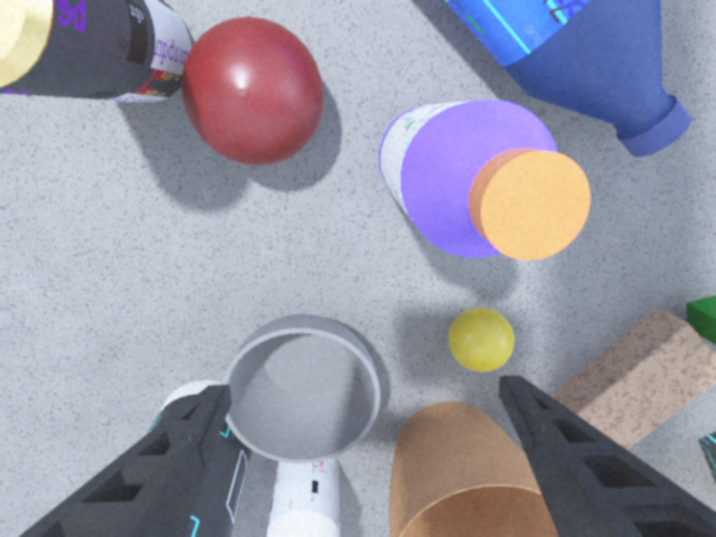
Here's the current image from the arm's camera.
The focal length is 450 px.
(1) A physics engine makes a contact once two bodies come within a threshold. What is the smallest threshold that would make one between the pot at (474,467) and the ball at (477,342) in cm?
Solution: Roughly 3cm
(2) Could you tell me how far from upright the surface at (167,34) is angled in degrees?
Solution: Roughly 0°
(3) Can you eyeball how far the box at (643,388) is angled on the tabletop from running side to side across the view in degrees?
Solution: Roughly 47°
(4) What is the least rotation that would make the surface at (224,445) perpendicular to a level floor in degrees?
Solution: Roughly 0°
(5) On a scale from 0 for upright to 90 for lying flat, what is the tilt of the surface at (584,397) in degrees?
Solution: Roughly 0°
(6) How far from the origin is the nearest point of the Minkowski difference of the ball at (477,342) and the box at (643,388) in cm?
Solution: Roughly 6cm
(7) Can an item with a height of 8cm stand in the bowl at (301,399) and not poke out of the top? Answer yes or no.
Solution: No
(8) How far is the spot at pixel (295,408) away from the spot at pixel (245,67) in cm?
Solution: Roughly 21cm
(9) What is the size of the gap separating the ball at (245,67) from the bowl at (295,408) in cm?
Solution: Roughly 9cm
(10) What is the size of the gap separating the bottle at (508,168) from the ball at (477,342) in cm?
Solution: Roughly 7cm
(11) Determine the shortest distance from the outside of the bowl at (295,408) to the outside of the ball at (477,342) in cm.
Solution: Roughly 5cm
